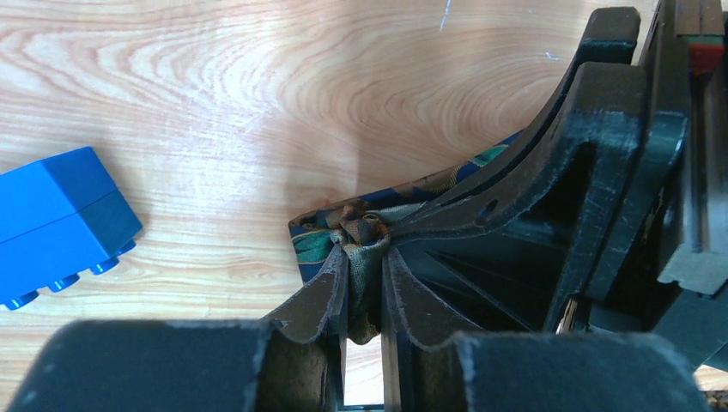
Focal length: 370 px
### At what distance from the camera does the small roll at (360, 230) appear?
0.132 m

### Less than 0.4 m from the camera: is that where point (258, 116) is?
yes

### How far does the camera sit from the blue block at (60, 221)?
0.123 m

### Which has the larger distance to the camera, point (271, 76) or point (585, 91)?
point (271, 76)

### Tell me the distance from the viewpoint to point (155, 112).
0.147 m

### How far back from the lens is point (347, 189)?
0.172 m

### Could you check which is nearer to the camera, point (240, 138) or point (554, 305)?
point (554, 305)

